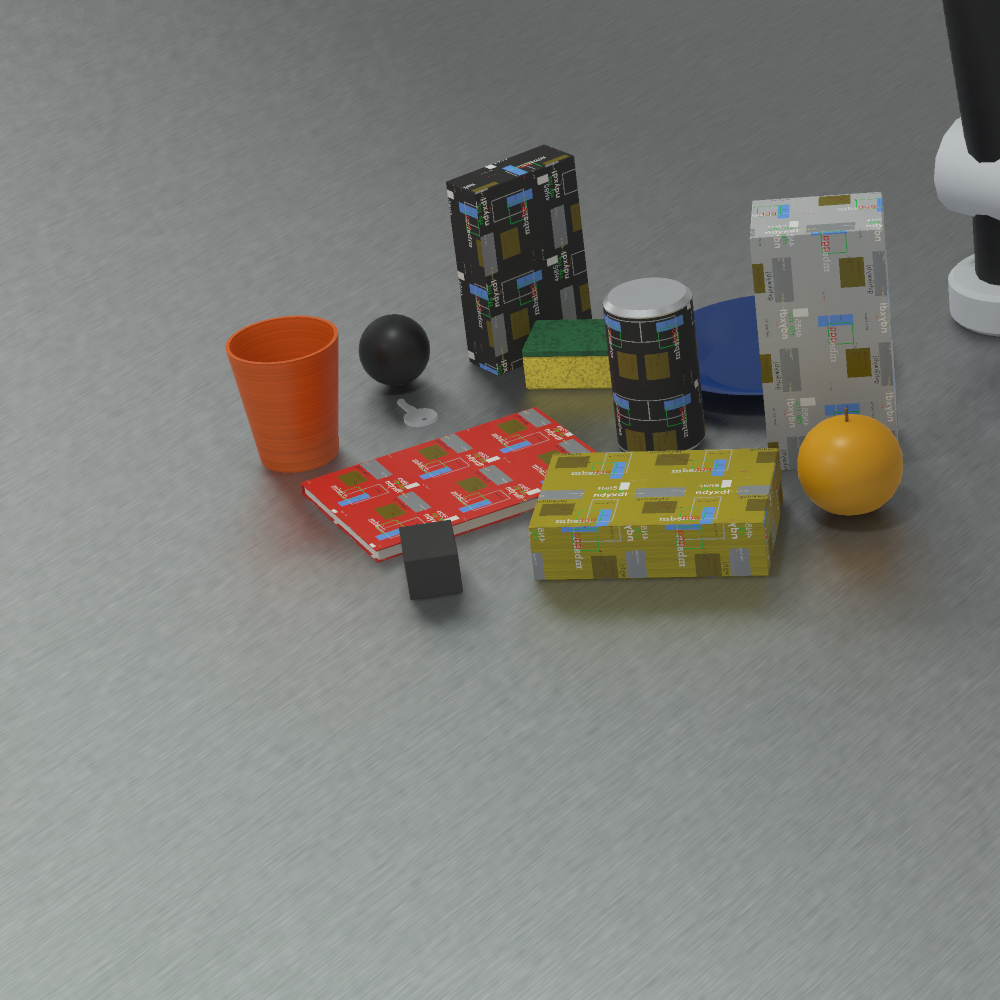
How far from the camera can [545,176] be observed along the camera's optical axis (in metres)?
2.630

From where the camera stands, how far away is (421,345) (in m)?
2.645

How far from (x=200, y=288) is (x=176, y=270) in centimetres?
5.2

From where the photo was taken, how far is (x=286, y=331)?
2.575 metres

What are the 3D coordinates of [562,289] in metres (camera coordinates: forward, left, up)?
(2.677, -0.050, 0.167)

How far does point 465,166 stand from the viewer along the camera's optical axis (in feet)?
10.091

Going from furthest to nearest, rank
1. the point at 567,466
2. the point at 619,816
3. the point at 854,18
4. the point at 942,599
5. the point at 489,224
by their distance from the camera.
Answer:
1. the point at 854,18
2. the point at 489,224
3. the point at 567,466
4. the point at 942,599
5. the point at 619,816

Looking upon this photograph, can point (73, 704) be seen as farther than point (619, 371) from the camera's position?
No

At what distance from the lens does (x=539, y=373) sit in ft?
8.614

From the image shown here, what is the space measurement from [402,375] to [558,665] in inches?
18.24

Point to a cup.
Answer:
[289, 389]

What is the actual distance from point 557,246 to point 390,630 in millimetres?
465

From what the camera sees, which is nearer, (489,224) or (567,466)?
(567,466)

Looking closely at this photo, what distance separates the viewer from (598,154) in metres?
3.064

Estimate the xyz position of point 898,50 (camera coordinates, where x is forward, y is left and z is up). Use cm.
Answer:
(321.5, -38.1, 42.9)

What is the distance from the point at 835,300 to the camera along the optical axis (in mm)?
2395

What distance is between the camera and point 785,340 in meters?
2.414

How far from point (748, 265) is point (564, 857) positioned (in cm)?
88.2
